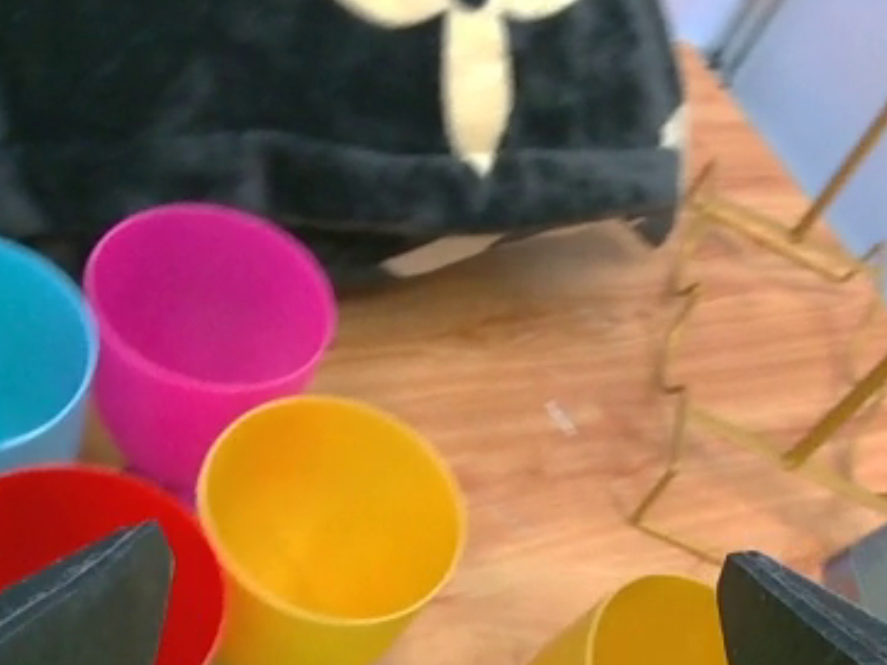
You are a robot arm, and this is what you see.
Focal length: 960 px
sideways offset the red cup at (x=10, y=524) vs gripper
Left 12.6 cm
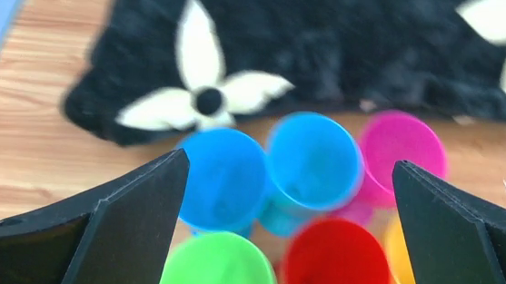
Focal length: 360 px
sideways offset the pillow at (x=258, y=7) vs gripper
Left 3.4 cm
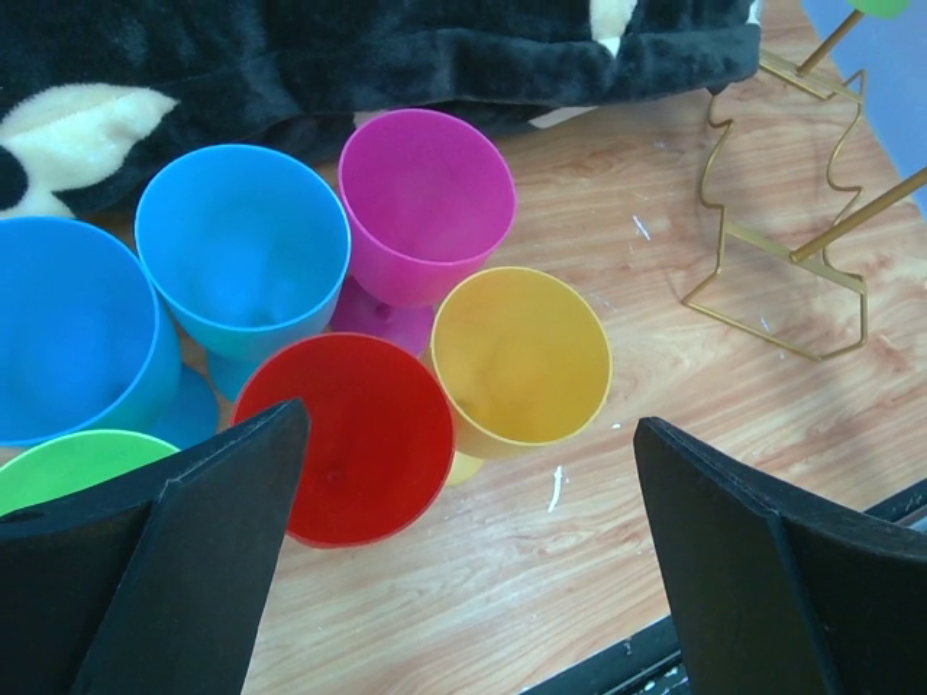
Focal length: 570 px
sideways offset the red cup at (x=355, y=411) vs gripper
Left 5.7 cm
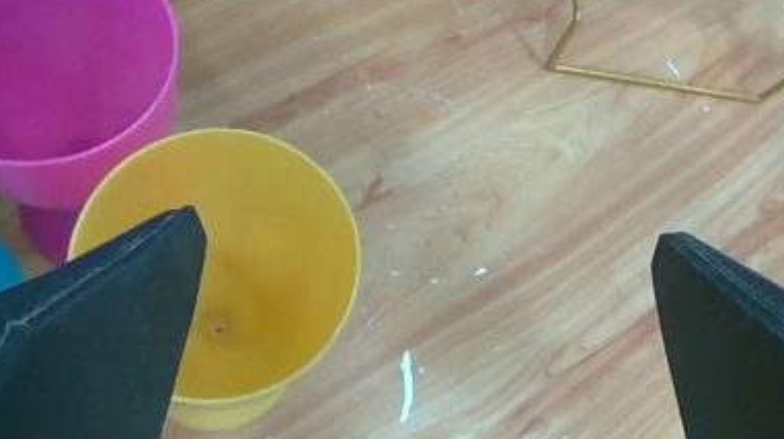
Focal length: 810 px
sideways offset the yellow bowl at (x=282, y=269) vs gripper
Left 5.8 cm
